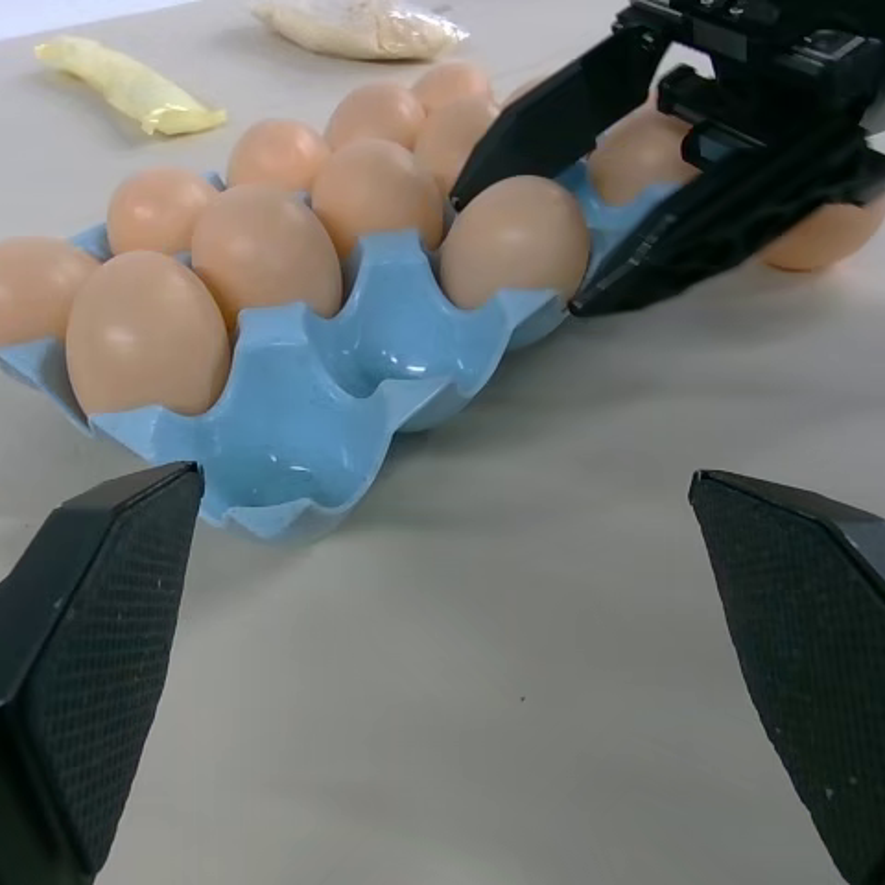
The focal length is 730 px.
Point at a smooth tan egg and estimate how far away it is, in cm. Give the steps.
Location: (146, 332)
Edges: (69, 332), (225, 332)
Span in the image = 225 − 69 = 156 px
Actual span ≈ 3.7 cm
Distance from the camera = focal length × actual span / span in the image = 730 × 3.7 / 156 = 17.3 cm
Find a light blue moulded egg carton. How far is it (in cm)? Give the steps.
Location: (290, 450)
Edges: (269, 307), (335, 526)
Span in the image = √((335 − 269)² + (526 − 307)²) = 229 px
Actual span ≈ 5.6 cm
Distance from the camera = focal length × actual span / span in the image = 730 × 5.6 / 229 = 17.9 cm
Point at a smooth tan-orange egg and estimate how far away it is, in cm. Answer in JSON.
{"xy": [153, 211], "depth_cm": 21.1}
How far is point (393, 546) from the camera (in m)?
0.180
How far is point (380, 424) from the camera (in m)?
0.171
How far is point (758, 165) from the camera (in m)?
0.169
